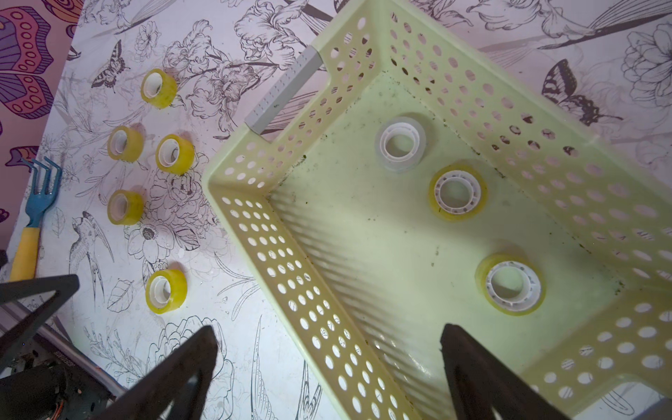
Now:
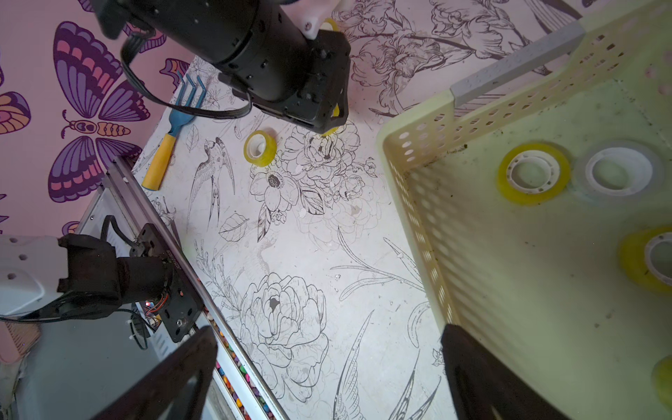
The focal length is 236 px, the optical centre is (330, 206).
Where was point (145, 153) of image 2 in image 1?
[9, 256]
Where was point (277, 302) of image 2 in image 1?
hidden
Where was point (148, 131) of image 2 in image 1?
[9, 232]
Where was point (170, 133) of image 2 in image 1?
[30, 226]
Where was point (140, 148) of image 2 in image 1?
[7, 254]
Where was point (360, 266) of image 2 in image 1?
[241, 281]
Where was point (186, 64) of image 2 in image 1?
[36, 148]
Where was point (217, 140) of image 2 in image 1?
[85, 214]
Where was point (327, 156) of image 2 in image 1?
[189, 192]
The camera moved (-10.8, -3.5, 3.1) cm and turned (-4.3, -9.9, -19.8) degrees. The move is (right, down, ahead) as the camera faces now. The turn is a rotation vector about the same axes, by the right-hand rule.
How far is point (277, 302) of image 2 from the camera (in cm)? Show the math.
Match in image 1: hidden, so can't triangulate
Estimated depth ≈ 30.3 cm
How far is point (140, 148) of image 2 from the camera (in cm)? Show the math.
Match in image 1: (7, 254)
Lens distortion: small
With the camera's turn undone = (7, 254) rotated by (4.3, 9.9, 19.8) degrees = (106, 143)
Parallax in x = 106 - 140 = -34 px
Pixels from centre = 106 - 330 = -224 px
Depth = (focal length × move right - pixels from centre × move ahead) / parallax = (236 × (-10.8) - (-224) × 3.1) / (-34) = (-2548.8 - (-694.4)) / (-34) = -1854.4 / (-34) = 54.5 cm
